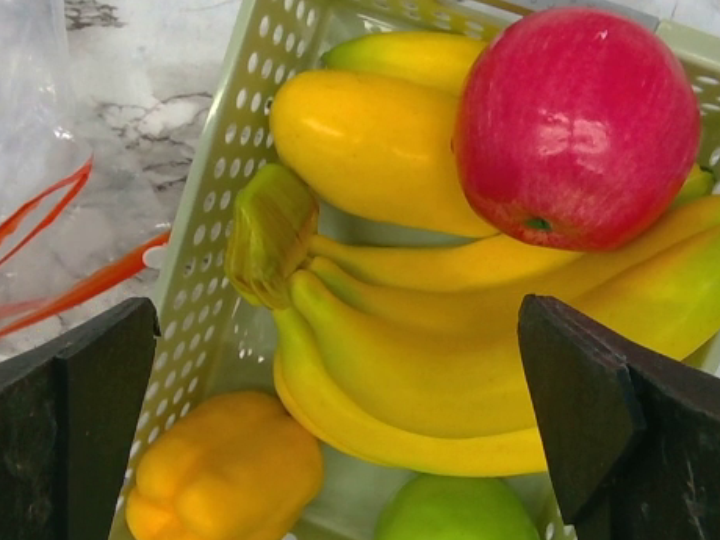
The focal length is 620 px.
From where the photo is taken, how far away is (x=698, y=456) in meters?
0.074

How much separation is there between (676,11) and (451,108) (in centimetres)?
12.6

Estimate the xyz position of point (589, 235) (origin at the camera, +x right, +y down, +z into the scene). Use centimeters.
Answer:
(7.4, -1.1, 19.7)

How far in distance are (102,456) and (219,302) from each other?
19.7 centimetres

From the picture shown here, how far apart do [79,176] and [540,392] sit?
292 millimetres

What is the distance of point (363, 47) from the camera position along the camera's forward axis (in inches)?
10.70

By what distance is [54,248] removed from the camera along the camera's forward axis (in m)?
0.349

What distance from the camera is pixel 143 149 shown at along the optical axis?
329 millimetres

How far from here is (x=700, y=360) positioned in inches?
8.57

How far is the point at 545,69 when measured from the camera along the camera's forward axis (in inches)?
7.07

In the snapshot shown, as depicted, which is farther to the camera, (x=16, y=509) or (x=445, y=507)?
(x=445, y=507)

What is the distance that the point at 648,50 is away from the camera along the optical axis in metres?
0.180

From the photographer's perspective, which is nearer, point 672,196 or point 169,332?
point 672,196

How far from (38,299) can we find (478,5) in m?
0.289

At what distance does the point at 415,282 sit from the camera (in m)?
0.277

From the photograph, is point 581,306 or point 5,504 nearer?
point 5,504

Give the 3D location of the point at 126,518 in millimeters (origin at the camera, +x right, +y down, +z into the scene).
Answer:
(-109, 115, 292)
